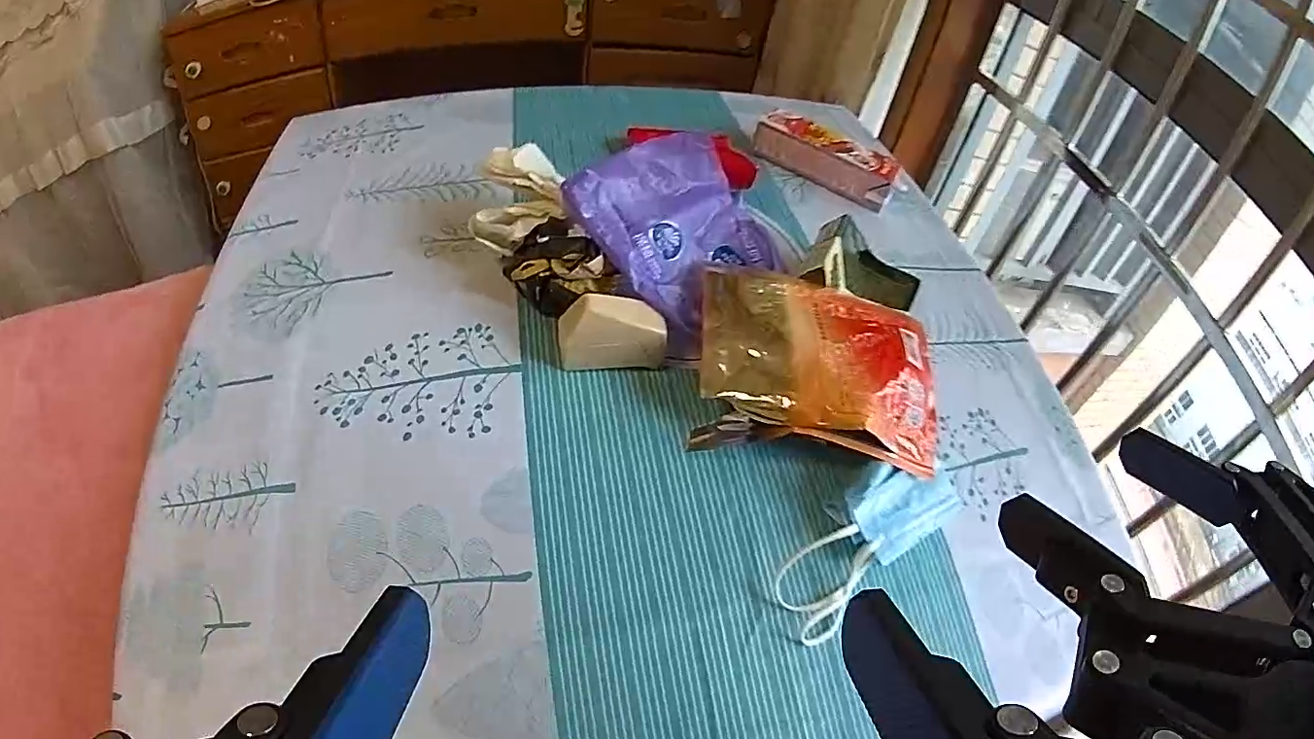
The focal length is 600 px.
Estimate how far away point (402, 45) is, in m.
0.871
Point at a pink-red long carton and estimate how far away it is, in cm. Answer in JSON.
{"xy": [824, 158], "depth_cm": 49.0}
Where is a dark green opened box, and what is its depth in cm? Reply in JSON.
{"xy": [860, 261], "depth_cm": 41.5}
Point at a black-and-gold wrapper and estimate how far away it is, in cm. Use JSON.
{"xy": [555, 261], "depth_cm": 34.5}
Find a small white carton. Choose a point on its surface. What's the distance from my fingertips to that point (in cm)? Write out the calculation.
Where the fingertips would meet: pixel (632, 598), depth ≈ 13.1 cm
Small white carton: pixel (609, 333), depth ≈ 33.4 cm
Ahead = object depth - fingertip depth = 33.4 - 13.1 = 20.3 cm
Right of the fingertips ≈ -1.3 cm
Down from the fingertips ≈ -9.6 cm
Distance = sqrt(ahead^2 + right^2 + down^2) = sqrt(20.3^2 + (-1.3)^2 + (-9.6)^2) = 22.5 cm
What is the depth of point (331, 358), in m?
0.345
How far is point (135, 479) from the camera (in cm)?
40.6
